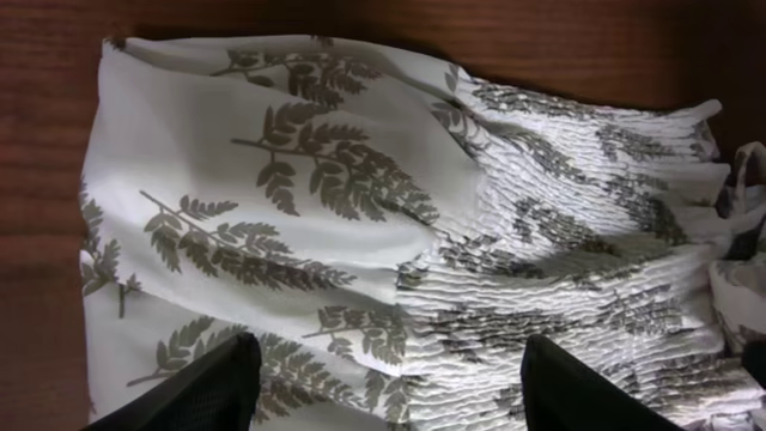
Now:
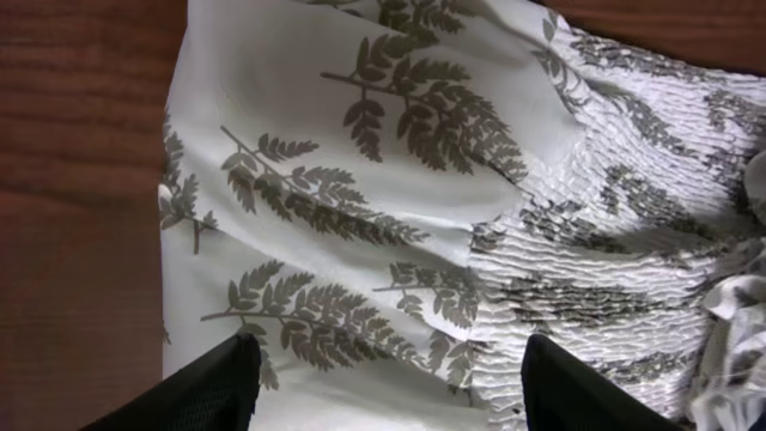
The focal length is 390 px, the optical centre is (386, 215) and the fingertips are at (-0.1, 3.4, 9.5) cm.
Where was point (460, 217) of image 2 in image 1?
[382, 259]
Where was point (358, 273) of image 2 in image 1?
[287, 321]
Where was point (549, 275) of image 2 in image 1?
[473, 306]
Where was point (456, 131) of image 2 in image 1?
[365, 183]
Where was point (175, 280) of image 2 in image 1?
[100, 346]
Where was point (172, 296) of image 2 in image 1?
[97, 363]
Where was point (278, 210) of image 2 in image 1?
[203, 266]
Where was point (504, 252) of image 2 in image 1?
[429, 287]
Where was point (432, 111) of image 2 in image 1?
[342, 167]
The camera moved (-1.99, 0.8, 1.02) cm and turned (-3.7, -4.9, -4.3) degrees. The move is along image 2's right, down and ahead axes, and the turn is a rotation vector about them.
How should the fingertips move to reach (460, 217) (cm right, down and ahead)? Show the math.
Match in image 1: (382, 259)
Lens distortion: small
With the camera's turn undone = (382, 259) rotated by (3.7, 4.9, 4.3) degrees = (413, 235)
Shift in x = 413 - 460 = -47 px
Pixels from centre = 413 - 386 = 27 px
Depth = (focal length * move right - pixels from centre * move ahead) / shift = (390 * (-1.99) - 27 * 1.02) / (-47) = (-776.1 - 27.54) / (-47) = -803.64 / (-47) = 17.1 cm
Right of the camera = (x - centre x) * depth / focal length = (460 - 386) * 17.1 / 390 = 3.2 cm
Down from the camera = (y - centre y) * depth / focal length = (217 - 215) * 17.1 / 390 = 0.1 cm
Offset = (right, down, depth) - fingertips = (3.2, 0.1, 17.1) - (-0.1, 3.4, 9.5) = (3.3, -3.3, 7.6) cm
Would the fingertips close on that exact spot? no
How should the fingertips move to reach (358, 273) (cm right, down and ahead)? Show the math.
Match in image 1: (287, 321)
Lens distortion: small
With the camera's turn undone = (287, 321) rotated by (3.7, 4.9, 4.3) degrees = (317, 287)
Shift in x = 317 - 358 = -41 px
Pixels from centre = 317 - 386 = -69 px
Depth = (focal length * move right - pixels from centre * move ahead) / shift = (390 * (-1.99) - (-69) * 1.02) / (-41) = (-776.1 - (-70.38)) / (-41) = -705.72 / (-41) = 17.2 cm
Right of the camera = (x - centre x) * depth / focal length = (358 - 386) * 17.2 / 390 = -1.2 cm
Down from the camera = (y - centre y) * depth / focal length = (273 - 215) * 17.2 / 390 = 2.6 cm
Offset = (right, down, depth) - fingertips = (-1.2, 2.6, 17.2) - (-0.1, 3.4, 9.5) = (-1.1, -0.8, 7.7) cm
Would the fingertips close on that exact spot? no
